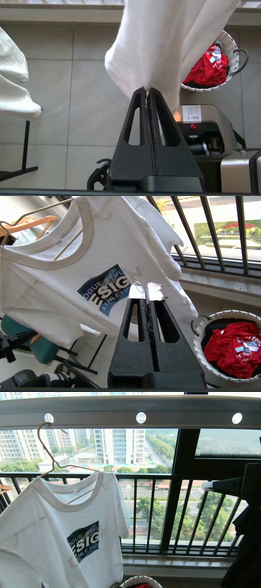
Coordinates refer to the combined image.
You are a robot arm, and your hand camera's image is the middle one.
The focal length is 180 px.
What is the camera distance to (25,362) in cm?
148.5

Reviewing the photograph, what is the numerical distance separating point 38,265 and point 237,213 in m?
0.889

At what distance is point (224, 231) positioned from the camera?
955 millimetres

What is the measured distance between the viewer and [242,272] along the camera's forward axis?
3.288 ft

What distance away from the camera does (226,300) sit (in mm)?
1266

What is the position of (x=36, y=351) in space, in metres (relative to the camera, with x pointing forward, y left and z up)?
(1.245, 0.671, -0.414)

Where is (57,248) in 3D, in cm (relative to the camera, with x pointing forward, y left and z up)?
(43.8, 18.3, 11.3)

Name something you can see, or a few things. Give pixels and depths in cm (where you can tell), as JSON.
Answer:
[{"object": "laundry basket", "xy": [227, 318], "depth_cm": 99.9}, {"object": "garment", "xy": [63, 285]}, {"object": "teal stool", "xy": [43, 351], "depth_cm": 121.2}]

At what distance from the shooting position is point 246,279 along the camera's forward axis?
102.6 centimetres

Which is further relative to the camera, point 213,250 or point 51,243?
point 213,250

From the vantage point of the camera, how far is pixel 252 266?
3.233 feet

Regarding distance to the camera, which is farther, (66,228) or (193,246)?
(193,246)

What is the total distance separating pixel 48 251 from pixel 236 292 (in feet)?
3.427

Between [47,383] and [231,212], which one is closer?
[47,383]

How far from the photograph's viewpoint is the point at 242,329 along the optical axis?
896 millimetres

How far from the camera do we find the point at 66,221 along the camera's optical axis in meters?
0.399

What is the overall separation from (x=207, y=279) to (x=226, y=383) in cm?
64.4

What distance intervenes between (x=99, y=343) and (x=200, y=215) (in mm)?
1359
